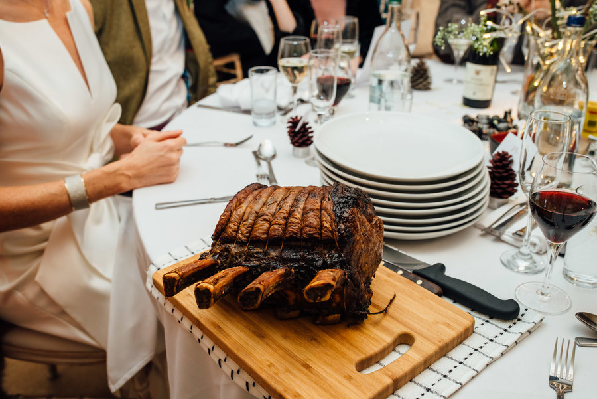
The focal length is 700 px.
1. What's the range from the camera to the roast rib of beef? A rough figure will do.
That's 79 centimeters.
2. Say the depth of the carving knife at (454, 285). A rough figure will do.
It's roughly 87 centimeters from the lens.
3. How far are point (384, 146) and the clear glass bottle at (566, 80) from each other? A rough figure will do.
Around 41 centimeters, point to point.
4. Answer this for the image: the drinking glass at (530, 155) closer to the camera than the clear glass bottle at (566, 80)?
yes
